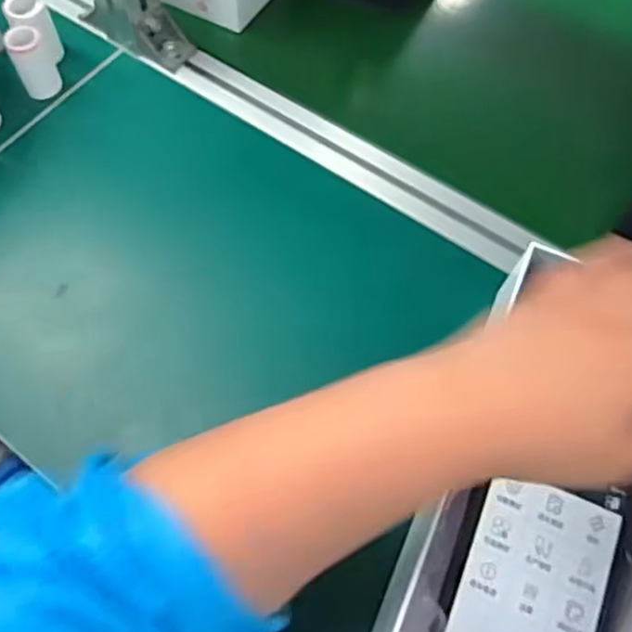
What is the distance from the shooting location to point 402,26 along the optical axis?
62.6cm

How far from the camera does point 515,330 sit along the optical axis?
30.1 centimetres

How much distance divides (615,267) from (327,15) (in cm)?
44.7

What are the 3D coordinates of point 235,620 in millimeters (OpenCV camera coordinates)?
(-36, 127, 288)

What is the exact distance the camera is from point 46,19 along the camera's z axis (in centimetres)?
49.7

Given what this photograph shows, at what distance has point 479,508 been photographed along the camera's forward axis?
369mm

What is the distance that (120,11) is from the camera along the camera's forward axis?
19.52 inches

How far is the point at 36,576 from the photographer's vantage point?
0.24 metres

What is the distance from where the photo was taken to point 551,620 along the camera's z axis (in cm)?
35.4

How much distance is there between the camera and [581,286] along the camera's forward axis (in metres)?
0.31

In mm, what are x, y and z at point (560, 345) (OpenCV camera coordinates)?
(108, 10, 293)

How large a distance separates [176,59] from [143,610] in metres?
0.44

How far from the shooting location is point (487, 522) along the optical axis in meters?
0.36

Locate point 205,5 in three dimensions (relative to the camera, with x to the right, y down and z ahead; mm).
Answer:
(-104, -291, 544)

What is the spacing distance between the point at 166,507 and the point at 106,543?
0.03 m

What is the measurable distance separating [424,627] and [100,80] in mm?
470

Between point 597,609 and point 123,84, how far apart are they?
19.57 inches
